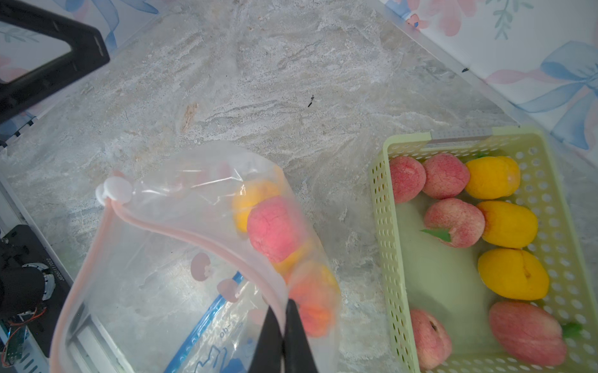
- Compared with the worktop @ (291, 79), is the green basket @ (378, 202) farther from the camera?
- nope
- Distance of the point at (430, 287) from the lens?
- 13.4 inches
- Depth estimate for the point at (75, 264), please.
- 12.7 inches
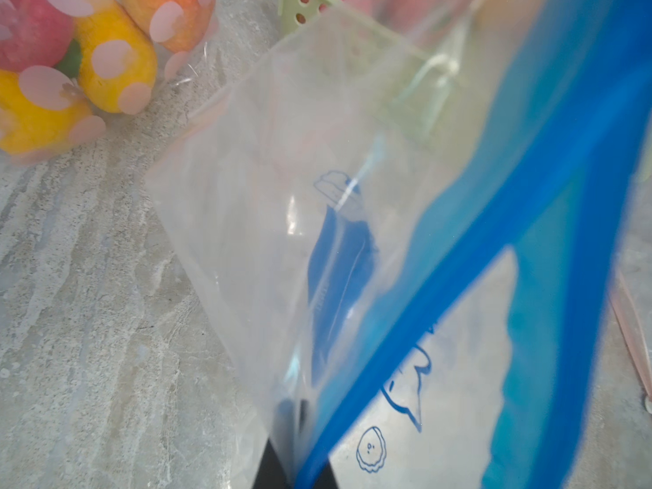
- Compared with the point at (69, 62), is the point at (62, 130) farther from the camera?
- yep
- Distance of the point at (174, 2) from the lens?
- 6.4 inches
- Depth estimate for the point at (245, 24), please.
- 10.0 inches
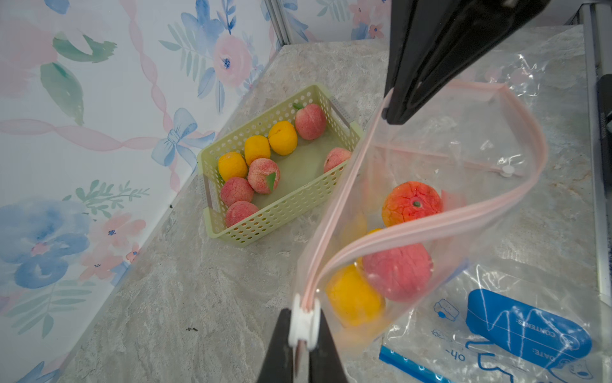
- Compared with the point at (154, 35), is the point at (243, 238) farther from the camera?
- nope
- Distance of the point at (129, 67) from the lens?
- 16.8 inches
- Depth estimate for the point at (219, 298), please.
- 14.9 inches
